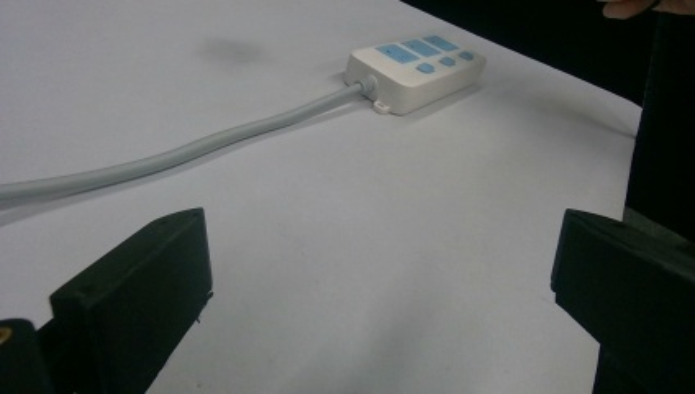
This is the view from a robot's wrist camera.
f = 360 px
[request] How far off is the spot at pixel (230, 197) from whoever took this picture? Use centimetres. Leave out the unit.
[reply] 19.8
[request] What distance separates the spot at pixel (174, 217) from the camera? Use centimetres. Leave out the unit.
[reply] 7.8
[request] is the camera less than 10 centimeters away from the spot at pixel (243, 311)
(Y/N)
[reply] N
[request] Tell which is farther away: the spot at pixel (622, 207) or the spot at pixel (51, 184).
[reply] spot at pixel (622, 207)
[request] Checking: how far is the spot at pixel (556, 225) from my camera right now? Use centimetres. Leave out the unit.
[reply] 24.9
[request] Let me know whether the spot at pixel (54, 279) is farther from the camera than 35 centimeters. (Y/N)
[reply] N
